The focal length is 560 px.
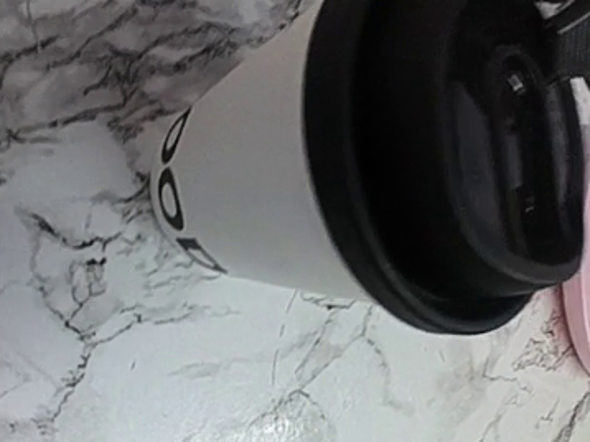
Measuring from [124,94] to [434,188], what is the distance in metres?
0.13

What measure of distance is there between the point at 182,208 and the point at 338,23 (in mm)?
88

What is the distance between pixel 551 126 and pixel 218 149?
3.16 inches

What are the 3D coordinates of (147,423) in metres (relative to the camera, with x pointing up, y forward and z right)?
(-0.070, 0.183, -0.053)

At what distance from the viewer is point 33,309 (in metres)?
0.16

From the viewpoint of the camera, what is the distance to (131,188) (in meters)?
0.19

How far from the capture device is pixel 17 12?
0.536ft

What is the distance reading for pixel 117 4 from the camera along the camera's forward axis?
18.6 cm

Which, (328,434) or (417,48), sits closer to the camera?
(417,48)

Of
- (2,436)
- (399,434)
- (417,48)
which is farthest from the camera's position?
(399,434)

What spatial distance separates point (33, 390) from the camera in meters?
0.16

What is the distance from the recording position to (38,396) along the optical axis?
0.531ft

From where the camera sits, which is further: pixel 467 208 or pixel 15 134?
pixel 15 134

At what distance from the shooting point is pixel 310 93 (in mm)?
97

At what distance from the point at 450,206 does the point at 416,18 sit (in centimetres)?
3.4

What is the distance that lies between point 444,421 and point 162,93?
0.701 feet

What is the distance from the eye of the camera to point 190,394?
0.636ft

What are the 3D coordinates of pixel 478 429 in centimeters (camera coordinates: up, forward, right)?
(-12.1, 29.3, 10.3)

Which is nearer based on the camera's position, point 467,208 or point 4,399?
point 467,208

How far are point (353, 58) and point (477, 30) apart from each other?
2.8cm

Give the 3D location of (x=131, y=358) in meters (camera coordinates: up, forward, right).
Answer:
(-0.047, 0.182, -0.057)

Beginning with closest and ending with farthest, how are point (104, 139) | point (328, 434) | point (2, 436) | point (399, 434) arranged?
point (2, 436)
point (104, 139)
point (328, 434)
point (399, 434)

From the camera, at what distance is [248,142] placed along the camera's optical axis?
0.397 ft
